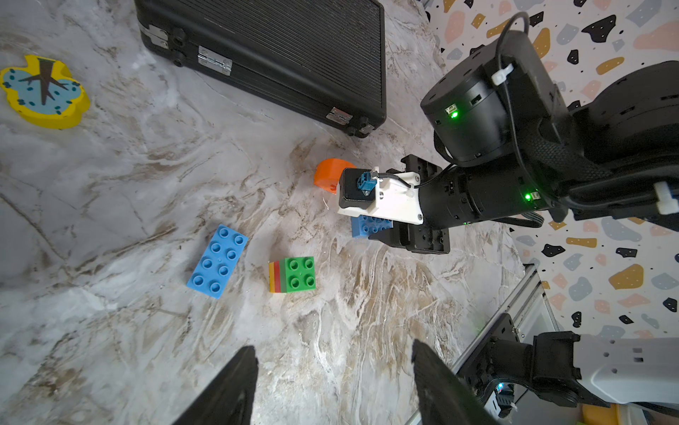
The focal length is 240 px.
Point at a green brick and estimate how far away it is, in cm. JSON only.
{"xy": [300, 266], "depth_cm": 23.9}
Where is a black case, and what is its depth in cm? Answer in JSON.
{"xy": [300, 52], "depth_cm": 29.1}
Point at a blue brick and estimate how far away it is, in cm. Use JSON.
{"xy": [208, 281], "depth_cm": 23.0}
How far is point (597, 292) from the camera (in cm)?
56.1
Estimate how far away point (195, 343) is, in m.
0.230
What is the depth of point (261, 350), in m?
0.258
